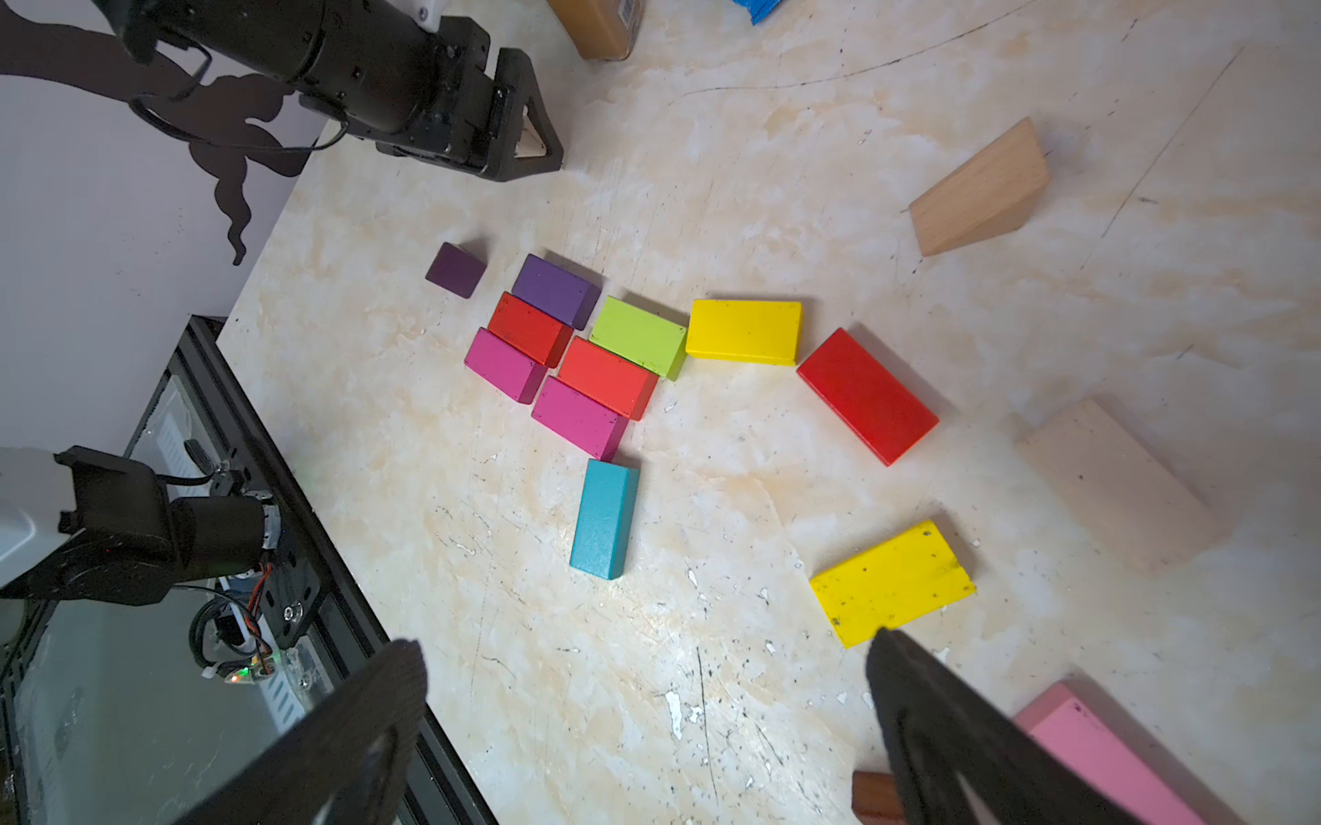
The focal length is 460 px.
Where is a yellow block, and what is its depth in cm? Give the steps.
Location: (901, 579)
Edge pixels: (828, 617), (954, 554)
Size in pixels = √((954 - 828)² + (617 - 554)²) = 141 px
Physical size ≈ 6.0 cm
Distance from the camera = focal length · physical size / size in pixels = 460 · 6.0 / 141 = 19.6 cm
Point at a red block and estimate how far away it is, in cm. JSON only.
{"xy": [855, 385], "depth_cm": 22.6}
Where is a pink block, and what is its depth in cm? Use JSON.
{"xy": [566, 410], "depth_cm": 29.6}
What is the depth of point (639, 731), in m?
0.260
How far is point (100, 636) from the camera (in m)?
0.533
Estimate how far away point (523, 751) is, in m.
0.288
